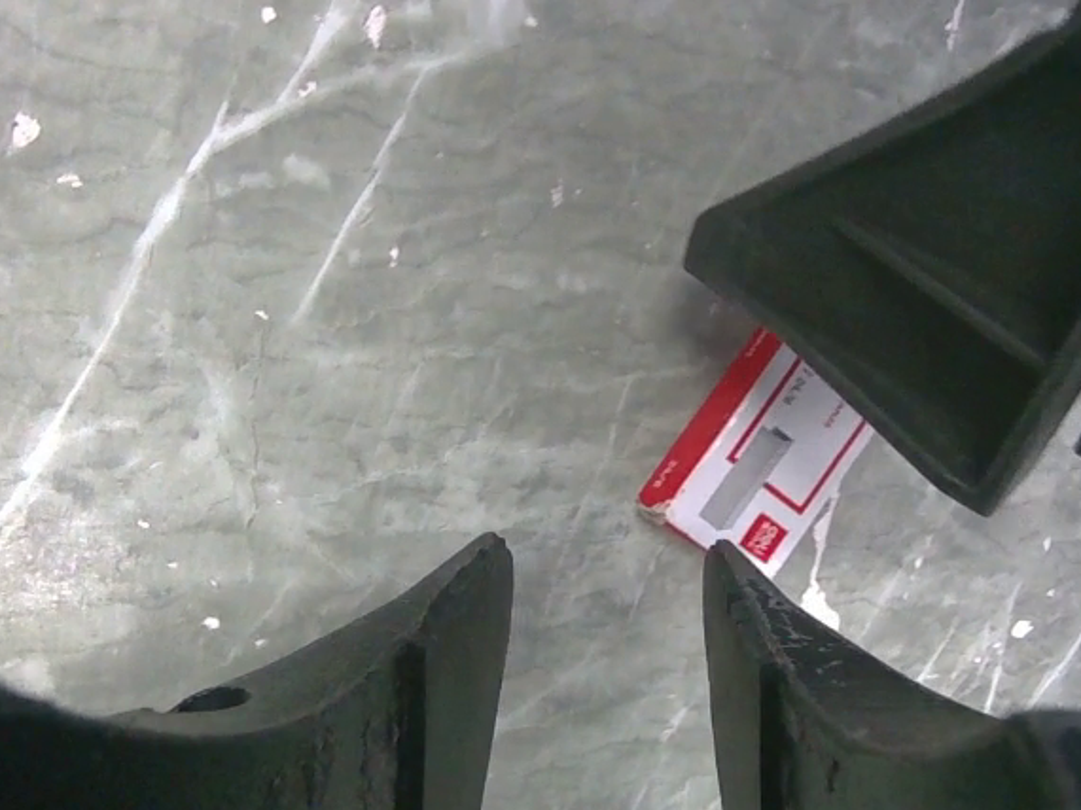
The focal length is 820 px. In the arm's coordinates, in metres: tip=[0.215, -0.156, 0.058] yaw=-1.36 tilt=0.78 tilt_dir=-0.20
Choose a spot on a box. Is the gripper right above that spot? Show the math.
Box: at (765, 457)
Going straight down, the gripper lands at: (533, 493)
Gap right in the image ≈ 0.054 m
Gap up in the image ≈ 0.009 m
Image right, in the arm's axes = (cos(yaw), sin(yaw)) = (cos(-1.36), sin(-1.36)) = (0.209, -0.978)
Image up, in the arm's axes = (-sin(yaw), cos(yaw)) = (0.978, 0.209)
Move = gap right × image right + gap up × image up = 0.054 × (0.209, -0.978) + 0.009 × (0.978, 0.209) = (0.020, -0.051) m
New position = tip + move = (0.215, -0.156) + (0.020, -0.051) = (0.235, -0.207) m
Length of the move = √(0.020² + (-0.051)²) = 0.055 m
Lined up (within 0.02 m)? 0.055 ≥ 0.02, so no
